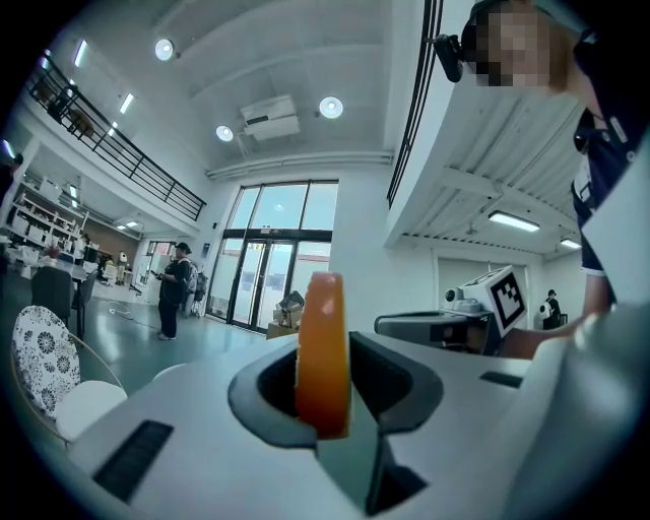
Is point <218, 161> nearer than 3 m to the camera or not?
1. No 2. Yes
1
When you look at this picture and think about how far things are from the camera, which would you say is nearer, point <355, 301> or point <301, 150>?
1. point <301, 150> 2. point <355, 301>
2
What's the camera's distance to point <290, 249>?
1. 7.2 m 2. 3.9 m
2
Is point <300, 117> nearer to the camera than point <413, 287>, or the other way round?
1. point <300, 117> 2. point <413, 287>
2
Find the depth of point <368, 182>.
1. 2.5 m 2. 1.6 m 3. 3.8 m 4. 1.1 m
3
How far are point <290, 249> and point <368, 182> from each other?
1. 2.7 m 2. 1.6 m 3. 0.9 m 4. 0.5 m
1
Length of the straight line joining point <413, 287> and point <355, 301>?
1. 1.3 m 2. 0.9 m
1
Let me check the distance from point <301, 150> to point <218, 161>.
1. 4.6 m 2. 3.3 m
2
